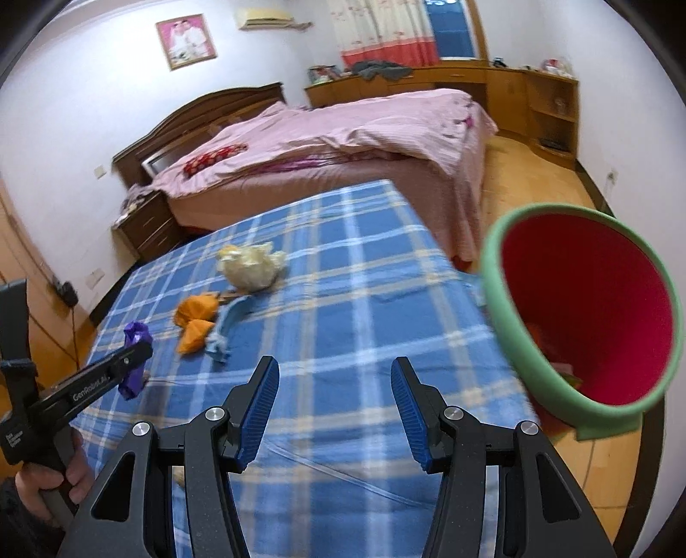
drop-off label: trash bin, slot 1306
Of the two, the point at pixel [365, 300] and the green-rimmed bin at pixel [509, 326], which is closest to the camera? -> The green-rimmed bin, I think.
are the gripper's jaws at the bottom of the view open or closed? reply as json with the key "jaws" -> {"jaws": "open"}
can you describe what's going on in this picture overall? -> it's a bedroom seen from a gripper, with a table covered in blue plaid cloth up front and a few crumpled bag-like items on it. a green-rimmed bin with a red inside is on the right. behind the table there's a bed with pink bedding, and wooden furniture runs along the back near a window.
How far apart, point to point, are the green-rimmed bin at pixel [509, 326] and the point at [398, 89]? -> roughly 3.21 metres
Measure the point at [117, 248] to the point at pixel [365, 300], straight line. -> 2.21 metres or so.
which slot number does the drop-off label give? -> slot 1306
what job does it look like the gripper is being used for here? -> it looks like it's clearing crumpled bits off the table, probably into the bin.
